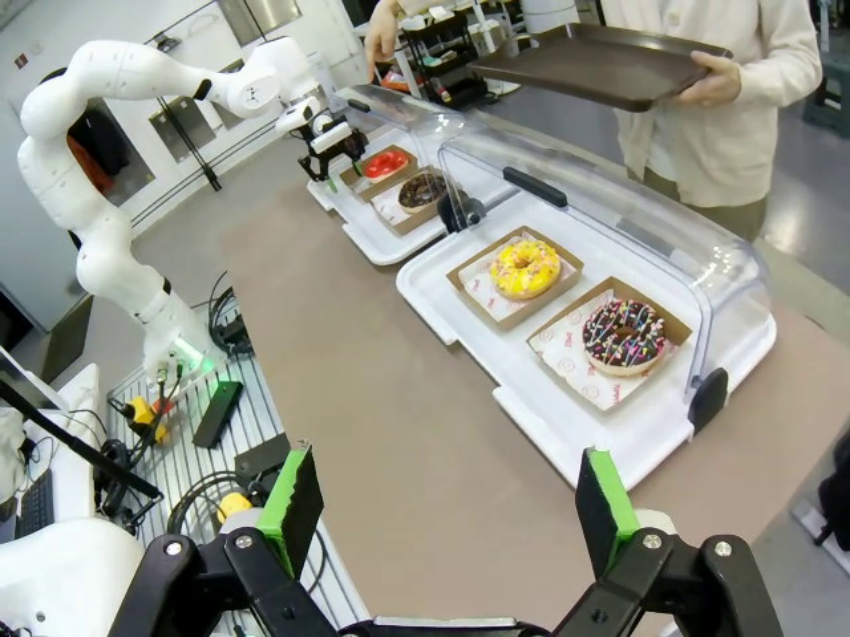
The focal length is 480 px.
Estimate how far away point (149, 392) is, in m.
0.99
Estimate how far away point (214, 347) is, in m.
1.02
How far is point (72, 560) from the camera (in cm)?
29.0
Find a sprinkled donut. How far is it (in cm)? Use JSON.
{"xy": [624, 332], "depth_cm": 49.4}
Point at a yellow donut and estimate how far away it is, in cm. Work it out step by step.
Pixel: (526, 268)
Opposite edges: (495, 284), (557, 254)
Apparent span = √((557 − 495)² + (284 − 254)²) = 69 px
Real span ≈ 9.2 cm
Depth = focal length × real span ÷ apparent span = 480 × 9.2 ÷ 69 = 64.0 cm
